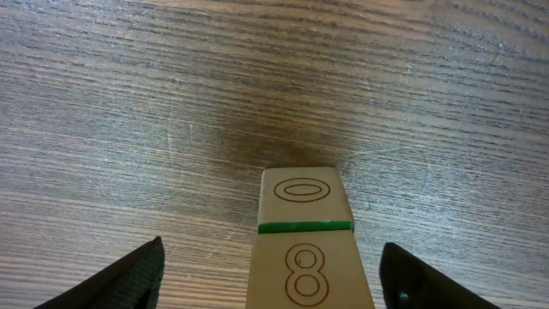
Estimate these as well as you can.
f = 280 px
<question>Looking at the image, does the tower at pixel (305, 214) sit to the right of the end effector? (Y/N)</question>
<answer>Y</answer>
